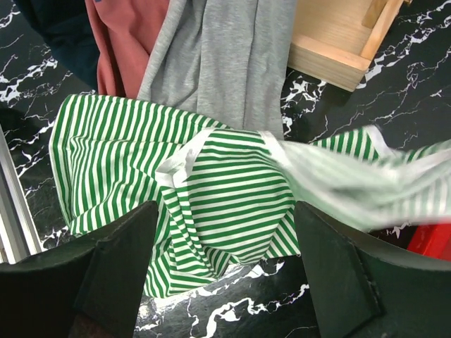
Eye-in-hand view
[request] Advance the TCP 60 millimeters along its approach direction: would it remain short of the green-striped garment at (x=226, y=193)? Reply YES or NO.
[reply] YES
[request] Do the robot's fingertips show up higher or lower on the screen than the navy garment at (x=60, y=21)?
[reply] Lower
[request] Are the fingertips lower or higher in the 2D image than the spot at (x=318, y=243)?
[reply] Higher
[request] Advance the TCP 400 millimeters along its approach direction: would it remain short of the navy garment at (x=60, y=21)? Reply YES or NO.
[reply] NO
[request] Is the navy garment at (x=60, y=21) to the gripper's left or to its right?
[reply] Left
